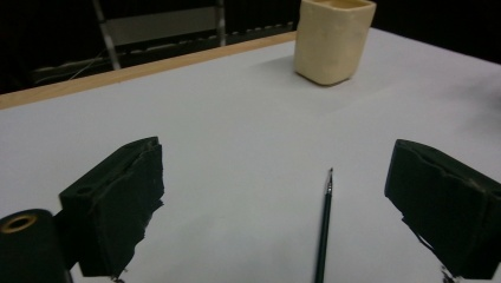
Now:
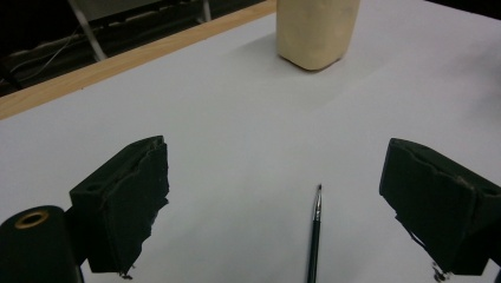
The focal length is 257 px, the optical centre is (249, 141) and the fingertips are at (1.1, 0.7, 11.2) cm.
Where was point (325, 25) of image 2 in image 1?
[339, 44]
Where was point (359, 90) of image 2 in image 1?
[366, 103]
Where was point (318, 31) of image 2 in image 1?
[332, 48]
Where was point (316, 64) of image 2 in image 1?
[328, 79]
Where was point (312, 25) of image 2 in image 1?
[328, 43]
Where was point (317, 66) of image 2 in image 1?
[329, 81]
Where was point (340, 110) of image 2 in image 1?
[349, 117]
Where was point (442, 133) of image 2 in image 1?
[441, 141]
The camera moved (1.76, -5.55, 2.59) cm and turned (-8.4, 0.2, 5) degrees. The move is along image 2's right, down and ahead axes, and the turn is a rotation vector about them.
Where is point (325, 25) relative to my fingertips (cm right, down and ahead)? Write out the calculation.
Same point in image 1: (339, 44)
Lens distortion: small
With the camera's turn undone = (339, 44) rotated by (8.4, -0.2, -5) degrees = (333, -10)
Shift in y = -10 − 25 = -35 px
Pixels from centre = -10 − 141 = -151 px
Depth = (focal length × move down − pixels from centre × move ahead) ÷ shift = (257 × (-5.55) − (-151) × 2.59) ÷ (-35) = (-1426.35 − (-391.09)) ÷ (-35) = -1035.26 ÷ (-35) = 29.6 cm
Right of the camera ≈ 8.9 cm
Down from the camera ≈ -13.5 cm
From the fingertips = (right, down, depth) − fingertips = (8.9, -13.5, 29.6) − (1.1, 0.7, 11.2) = (7.8, -14.2, 18.4) cm
Would the fingertips close on that exact spot? no
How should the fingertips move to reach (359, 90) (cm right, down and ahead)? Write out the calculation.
Same point in image 1: (366, 103)
Lens distortion: small
With the camera's turn undone = (366, 103) rotated by (8.4, -0.2, -5) degrees = (364, 53)
Shift in y = 53 − 90 = -37 px
Pixels from centre = 53 − 141 = -88 px
Depth = (focal length × move down − pixels from centre × move ahead) ÷ shift = (257 × (-5.55) − (-88) × 2.59) ÷ (-37) = (-1426.35 − (-227.92)) ÷ (-37) = -1198.43 ÷ (-37) = 32.4 cm
Right of the camera = (x − centre x) × depth ÷ focal length = (359 − 249) × 32.4 ÷ 257 = 13.9 cm
Down from the camera = (y − centre y) × depth ÷ focal length = (90 − 141) × 32.4 ÷ 257 = -6.4 cm
From the fingertips = (right, down, depth) − fingertips = (13.9, -6.4, 32.4) − (1.1, 0.7, 11.2) = (12.8, -7.1, 21.2) cm
Would the fingertips close on that exact spot? no
